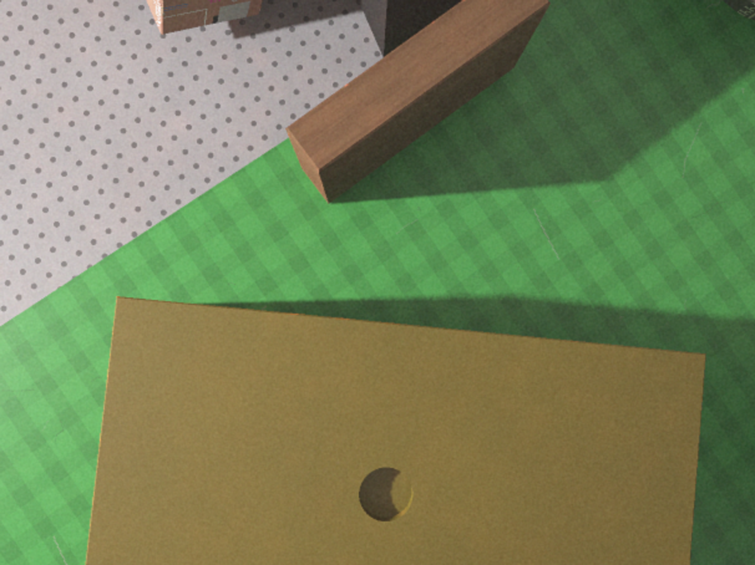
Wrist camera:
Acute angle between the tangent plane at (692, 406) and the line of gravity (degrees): 90
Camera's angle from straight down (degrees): 4
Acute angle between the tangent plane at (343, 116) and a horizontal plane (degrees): 0
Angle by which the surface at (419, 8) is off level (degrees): 90
